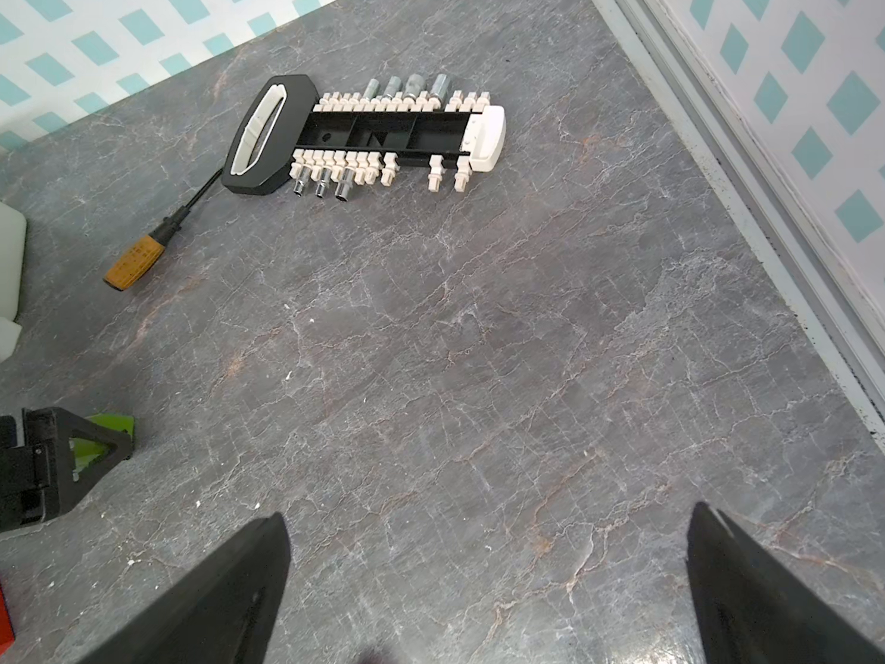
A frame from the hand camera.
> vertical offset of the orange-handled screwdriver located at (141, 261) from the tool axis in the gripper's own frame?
down: 1.3 inches
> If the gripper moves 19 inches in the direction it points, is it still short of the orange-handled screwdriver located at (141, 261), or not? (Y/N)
N
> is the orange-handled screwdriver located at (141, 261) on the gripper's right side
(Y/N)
N
